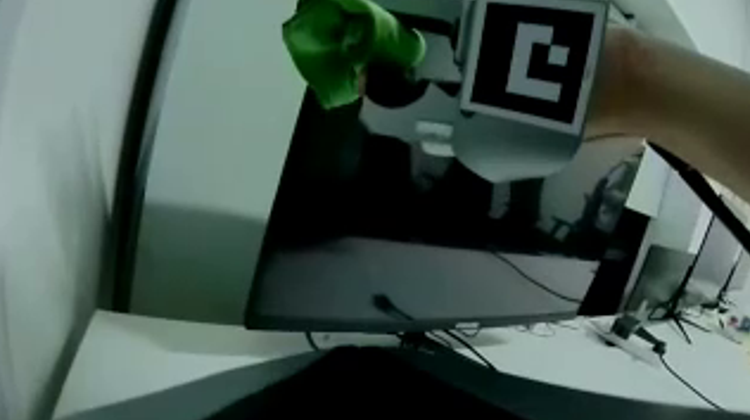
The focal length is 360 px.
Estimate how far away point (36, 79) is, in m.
0.211
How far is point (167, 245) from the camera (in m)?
0.580
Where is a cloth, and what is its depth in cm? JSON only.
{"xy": [340, 41], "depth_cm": 20.7}
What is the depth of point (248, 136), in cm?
60.8
